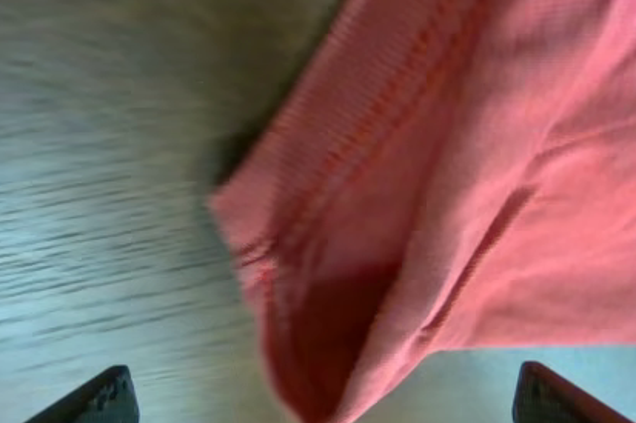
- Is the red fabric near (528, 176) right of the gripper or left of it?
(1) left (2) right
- (2)
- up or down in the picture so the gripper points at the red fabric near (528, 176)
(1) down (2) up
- (2)
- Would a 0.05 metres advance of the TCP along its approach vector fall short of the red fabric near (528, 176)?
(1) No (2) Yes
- (1)
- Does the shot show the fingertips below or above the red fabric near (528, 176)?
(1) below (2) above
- (1)
